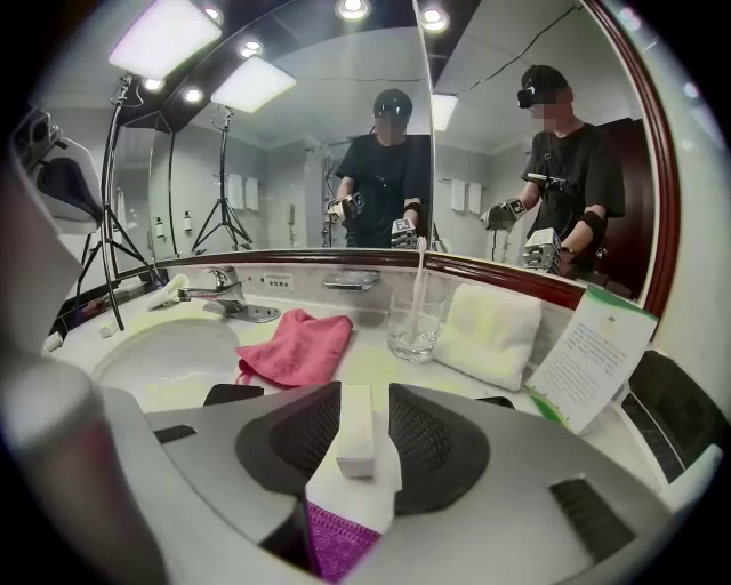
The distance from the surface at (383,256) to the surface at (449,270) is 128 millimeters.
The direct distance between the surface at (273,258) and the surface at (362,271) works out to 233 millimeters.
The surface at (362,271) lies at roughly 349 millimeters from the camera.
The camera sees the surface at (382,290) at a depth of 357 millimeters.
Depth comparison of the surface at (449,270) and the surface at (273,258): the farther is the surface at (273,258).
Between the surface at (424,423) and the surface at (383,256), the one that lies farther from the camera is the surface at (383,256).
